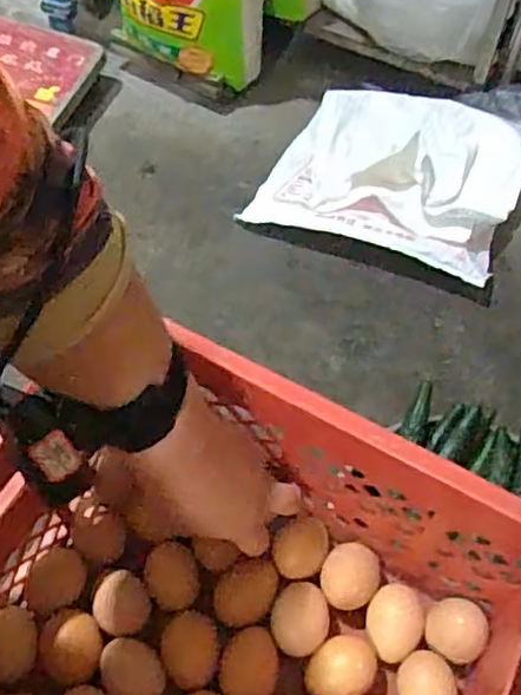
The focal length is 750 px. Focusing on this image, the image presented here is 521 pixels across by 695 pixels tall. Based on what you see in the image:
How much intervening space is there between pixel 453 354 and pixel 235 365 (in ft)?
3.133

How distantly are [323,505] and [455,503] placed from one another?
12.2cm

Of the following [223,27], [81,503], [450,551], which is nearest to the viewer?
[450,551]

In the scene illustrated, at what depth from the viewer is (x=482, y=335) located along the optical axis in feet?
4.595

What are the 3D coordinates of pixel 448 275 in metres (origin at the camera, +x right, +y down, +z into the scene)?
(0.357, -0.137, 1.413)

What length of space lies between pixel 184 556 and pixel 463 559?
20.2 cm

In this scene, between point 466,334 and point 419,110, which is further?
point 419,110

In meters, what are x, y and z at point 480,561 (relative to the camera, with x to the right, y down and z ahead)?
(0.143, 0.138, 0.493)

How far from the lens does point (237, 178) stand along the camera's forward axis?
5.242 feet

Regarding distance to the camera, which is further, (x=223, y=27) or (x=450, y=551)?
(x=223, y=27)

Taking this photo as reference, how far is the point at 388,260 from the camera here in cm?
143.5

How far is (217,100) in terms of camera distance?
1731 mm

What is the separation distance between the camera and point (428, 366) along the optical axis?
4.426 feet

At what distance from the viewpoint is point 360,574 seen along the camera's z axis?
558mm

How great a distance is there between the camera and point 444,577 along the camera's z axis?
540 millimetres

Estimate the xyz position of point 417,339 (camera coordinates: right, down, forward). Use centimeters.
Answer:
(29.0, -1.6, 137.6)

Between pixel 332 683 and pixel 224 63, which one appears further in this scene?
pixel 224 63

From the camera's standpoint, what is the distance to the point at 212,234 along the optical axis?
4.963ft

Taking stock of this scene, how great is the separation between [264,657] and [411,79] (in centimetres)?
151.0

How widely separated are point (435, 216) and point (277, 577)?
3.472 feet

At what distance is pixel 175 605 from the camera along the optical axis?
54.9cm

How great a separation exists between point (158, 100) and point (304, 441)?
57.80 inches

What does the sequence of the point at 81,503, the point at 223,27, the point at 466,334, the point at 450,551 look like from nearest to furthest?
1. the point at 450,551
2. the point at 81,503
3. the point at 466,334
4. the point at 223,27
